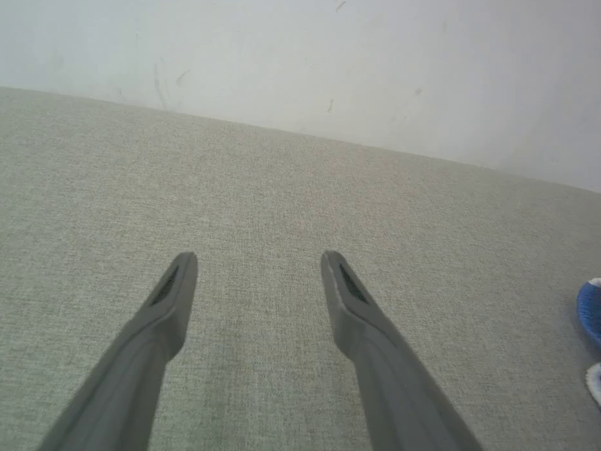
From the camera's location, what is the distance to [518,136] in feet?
1.915

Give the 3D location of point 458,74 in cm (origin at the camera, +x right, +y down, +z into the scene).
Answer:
(24.3, -23.3, 49.8)

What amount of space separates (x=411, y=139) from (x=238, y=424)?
21.44 inches

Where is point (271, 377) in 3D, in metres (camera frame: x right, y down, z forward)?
(-0.014, 0.072, 0.152)

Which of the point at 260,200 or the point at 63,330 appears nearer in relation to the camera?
the point at 63,330

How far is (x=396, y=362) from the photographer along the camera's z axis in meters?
0.075

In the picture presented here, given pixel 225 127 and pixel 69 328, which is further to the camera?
pixel 225 127

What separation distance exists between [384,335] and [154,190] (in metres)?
0.208

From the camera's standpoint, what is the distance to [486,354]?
0.201m

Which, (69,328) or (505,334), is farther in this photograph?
(505,334)

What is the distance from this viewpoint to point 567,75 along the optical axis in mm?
511

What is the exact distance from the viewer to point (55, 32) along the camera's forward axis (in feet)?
1.306

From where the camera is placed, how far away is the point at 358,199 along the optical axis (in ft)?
0.956

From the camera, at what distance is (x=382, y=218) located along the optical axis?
0.904ft

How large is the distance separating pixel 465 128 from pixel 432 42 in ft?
0.556

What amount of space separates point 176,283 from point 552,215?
41.6 centimetres

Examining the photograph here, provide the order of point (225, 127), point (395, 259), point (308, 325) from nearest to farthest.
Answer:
point (308, 325)
point (395, 259)
point (225, 127)

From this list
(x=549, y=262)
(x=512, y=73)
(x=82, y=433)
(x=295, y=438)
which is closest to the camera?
(x=82, y=433)

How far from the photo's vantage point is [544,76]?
510 mm

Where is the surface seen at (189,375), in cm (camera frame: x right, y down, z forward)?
(-5.0, 6.7, 13.9)

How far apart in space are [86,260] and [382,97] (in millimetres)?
482

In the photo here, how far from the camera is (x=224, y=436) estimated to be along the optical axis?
5.08 inches

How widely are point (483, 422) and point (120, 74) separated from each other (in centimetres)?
56.4
